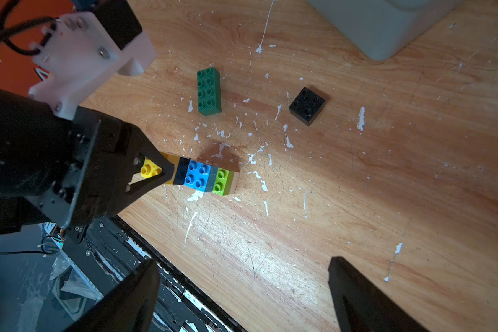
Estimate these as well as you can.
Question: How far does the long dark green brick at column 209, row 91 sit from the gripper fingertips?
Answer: 249 millimeters

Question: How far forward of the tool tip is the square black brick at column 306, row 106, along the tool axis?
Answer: 175 millimeters

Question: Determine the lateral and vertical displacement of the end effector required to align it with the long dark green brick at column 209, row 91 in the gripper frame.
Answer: Left 55 millimeters, up 51 millimeters

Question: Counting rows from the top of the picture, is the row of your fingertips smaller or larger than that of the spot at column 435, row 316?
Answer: Smaller

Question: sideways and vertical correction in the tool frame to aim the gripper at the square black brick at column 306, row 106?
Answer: Right 76 millimeters, up 42 millimeters

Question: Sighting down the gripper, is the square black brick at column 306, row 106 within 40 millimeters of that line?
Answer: Nope

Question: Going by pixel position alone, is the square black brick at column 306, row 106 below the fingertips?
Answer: Nope

